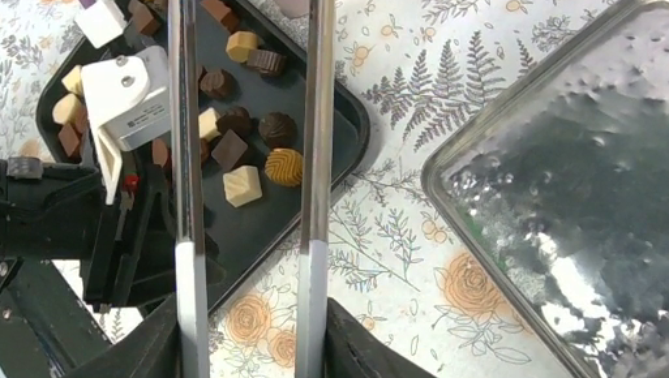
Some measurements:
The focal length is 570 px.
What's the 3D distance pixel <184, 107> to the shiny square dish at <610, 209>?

29.4 centimetres

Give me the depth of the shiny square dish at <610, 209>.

34.7 centimetres

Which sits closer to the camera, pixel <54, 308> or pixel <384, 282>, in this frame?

pixel <384, 282>

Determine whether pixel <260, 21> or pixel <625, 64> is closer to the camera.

pixel <625, 64>

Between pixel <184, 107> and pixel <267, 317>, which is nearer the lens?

pixel <184, 107>

